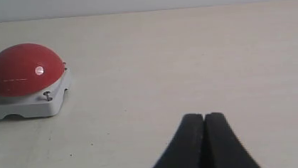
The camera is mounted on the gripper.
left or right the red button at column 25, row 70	left
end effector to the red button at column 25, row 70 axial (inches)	11
